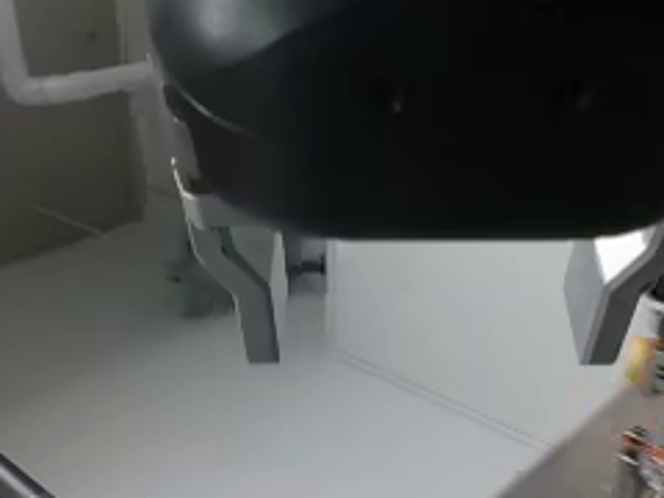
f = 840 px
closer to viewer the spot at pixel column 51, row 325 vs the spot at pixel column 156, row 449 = The spot at pixel column 156, row 449.
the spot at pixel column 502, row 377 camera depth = 5.5 feet.
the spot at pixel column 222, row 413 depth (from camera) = 6.0 feet.
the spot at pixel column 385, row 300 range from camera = 6.1 feet.
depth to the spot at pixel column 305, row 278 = 7.7 feet.
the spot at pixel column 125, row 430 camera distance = 5.9 feet.
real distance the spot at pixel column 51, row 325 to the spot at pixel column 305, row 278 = 2.2 feet.
